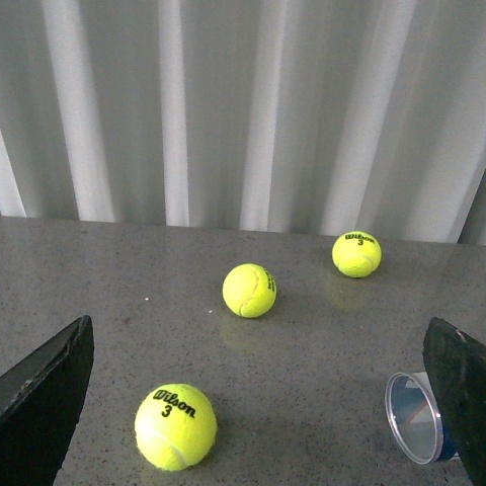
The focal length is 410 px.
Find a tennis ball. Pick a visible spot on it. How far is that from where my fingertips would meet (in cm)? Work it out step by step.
Where the fingertips would meet: at (253, 334), depth ≈ 10.2 cm
Tennis ball: at (174, 417), depth ≈ 31.5 cm
Forward = object depth − fingertip depth = 31.5 − 10.2 = 21.3 cm
Right of the fingertips ≈ -4.3 cm
Down from the fingertips ≈ 11.0 cm
Straight-line distance = √(forward² + right² + down²) = √(21.3² + (-4.3)² + 11.0²) = 24.4 cm
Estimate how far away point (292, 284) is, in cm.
58.1
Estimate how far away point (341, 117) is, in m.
0.612
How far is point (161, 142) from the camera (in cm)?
64.0
